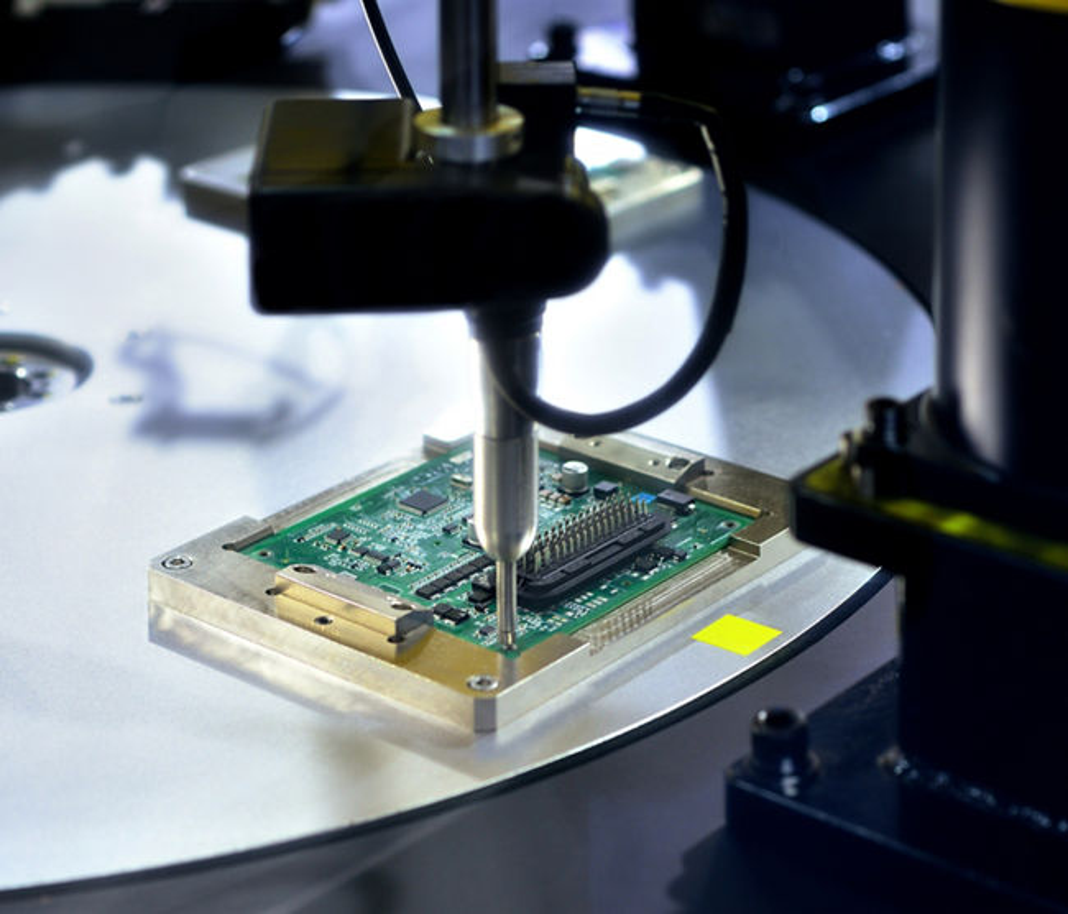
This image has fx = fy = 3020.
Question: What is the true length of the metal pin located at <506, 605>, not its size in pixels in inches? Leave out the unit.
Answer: 0.9

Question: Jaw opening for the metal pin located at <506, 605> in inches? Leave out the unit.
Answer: 0.2

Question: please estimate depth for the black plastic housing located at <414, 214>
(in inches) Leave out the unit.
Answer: 27.3

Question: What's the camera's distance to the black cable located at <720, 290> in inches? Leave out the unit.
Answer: 29.3

